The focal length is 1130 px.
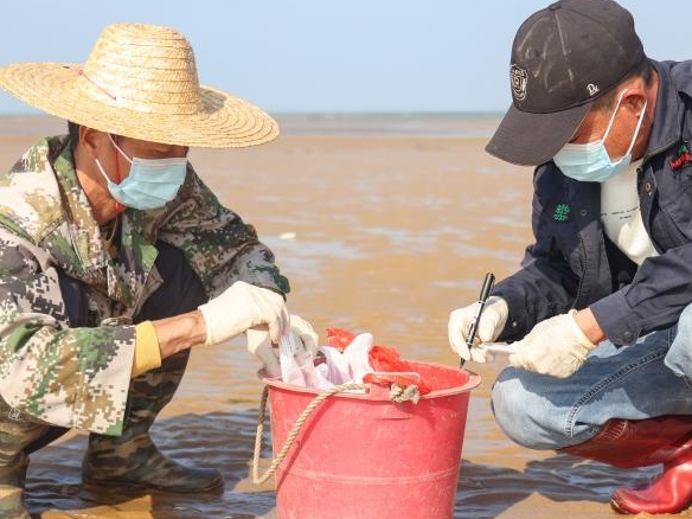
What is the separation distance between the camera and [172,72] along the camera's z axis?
3072 millimetres

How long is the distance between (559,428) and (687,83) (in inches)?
40.8

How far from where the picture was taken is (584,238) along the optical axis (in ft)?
11.0

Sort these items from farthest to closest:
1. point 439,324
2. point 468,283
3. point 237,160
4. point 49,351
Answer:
1. point 237,160
2. point 468,283
3. point 439,324
4. point 49,351

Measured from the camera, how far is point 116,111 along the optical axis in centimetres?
300

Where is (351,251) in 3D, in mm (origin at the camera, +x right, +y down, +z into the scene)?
(40, -59, 8598)

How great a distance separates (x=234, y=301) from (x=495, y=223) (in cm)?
732

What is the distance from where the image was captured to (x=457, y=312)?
3354 millimetres

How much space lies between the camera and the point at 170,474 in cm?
365

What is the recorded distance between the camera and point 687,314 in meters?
2.90

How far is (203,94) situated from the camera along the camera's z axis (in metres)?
3.46

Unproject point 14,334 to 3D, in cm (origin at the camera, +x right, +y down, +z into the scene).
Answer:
(-82, 19, 278)

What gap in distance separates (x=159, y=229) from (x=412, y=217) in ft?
23.7

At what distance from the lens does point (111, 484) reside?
3699 millimetres

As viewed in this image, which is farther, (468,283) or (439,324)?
(468,283)

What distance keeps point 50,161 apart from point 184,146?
387mm

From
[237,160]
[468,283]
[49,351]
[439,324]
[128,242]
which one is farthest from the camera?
[237,160]

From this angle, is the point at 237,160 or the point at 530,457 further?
the point at 237,160

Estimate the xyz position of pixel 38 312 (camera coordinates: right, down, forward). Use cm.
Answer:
(-79, 14, 289)

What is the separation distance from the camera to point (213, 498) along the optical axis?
3656mm

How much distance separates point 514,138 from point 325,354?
807 millimetres

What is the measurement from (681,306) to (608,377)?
451 mm

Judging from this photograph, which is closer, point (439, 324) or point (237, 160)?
point (439, 324)
